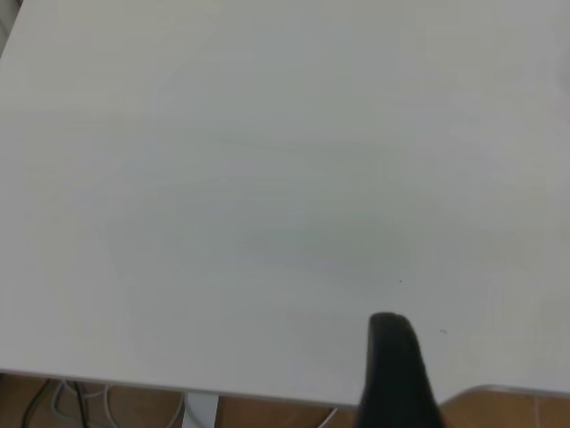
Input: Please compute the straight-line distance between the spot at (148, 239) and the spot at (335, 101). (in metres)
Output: About 0.209 metres.
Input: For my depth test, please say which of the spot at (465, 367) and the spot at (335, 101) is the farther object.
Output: The spot at (335, 101).
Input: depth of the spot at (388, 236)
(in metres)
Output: About 0.510 metres.
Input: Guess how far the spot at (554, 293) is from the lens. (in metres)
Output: About 0.486 metres.
